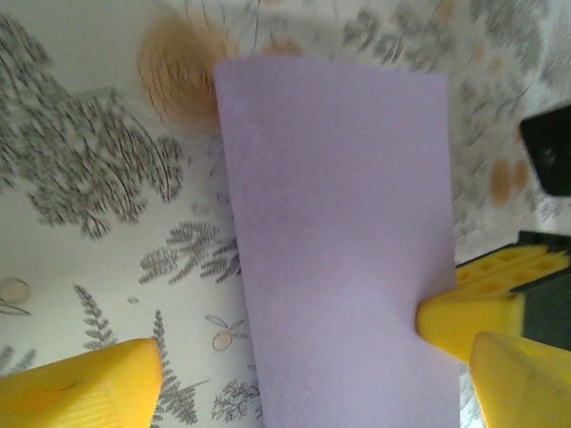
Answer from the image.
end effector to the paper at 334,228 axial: 4.8 cm
